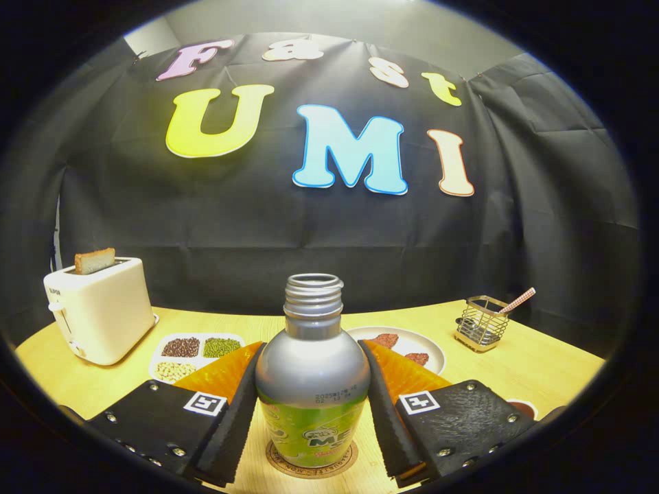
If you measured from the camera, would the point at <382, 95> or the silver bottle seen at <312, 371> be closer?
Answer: the silver bottle seen at <312, 371>
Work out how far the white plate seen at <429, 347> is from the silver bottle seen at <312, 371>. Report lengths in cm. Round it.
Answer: 31 centimetres
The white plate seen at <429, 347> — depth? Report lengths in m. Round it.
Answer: 0.32 metres
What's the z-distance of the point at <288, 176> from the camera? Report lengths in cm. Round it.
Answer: 50 centimetres
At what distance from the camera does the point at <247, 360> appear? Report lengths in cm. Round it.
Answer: 11 centimetres
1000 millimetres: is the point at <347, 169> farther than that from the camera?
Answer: no
